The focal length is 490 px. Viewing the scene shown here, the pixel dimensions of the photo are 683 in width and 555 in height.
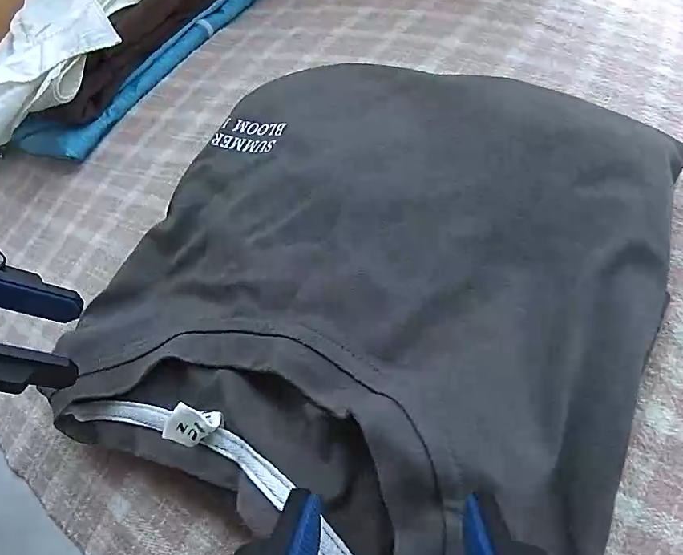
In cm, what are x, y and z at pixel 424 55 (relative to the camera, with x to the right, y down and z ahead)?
(5.5, -16.3, 33.0)

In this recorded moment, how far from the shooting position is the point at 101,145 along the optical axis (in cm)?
40.2

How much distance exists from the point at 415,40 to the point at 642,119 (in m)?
0.175

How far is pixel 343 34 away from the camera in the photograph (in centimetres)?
37.6

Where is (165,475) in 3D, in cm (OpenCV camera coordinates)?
(-8.6, 9.0, 21.3)

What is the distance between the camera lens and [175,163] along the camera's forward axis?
13.35 inches

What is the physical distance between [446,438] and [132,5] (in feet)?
1.514

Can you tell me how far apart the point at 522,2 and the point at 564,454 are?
1.197 feet

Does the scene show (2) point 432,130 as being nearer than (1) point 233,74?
Yes

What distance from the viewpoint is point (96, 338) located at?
0.240 m

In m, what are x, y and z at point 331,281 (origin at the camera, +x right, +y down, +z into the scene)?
(-0.004, 0.002, 0.201)

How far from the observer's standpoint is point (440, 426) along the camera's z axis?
15.6 centimetres

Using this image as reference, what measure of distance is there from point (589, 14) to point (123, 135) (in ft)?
1.305

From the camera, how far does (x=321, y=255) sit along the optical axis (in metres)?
0.211

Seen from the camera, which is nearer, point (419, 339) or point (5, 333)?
point (419, 339)

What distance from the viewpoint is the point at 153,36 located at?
40.9 centimetres

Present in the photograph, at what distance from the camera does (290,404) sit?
0.184 m

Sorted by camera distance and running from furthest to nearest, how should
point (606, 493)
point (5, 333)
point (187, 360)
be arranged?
point (5, 333)
point (187, 360)
point (606, 493)

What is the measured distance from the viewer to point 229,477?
18.1 cm

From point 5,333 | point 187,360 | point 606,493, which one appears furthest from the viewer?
point 5,333

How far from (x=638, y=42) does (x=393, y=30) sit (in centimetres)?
18.8

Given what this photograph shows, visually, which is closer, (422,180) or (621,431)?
(621,431)

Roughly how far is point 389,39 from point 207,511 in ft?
1.121
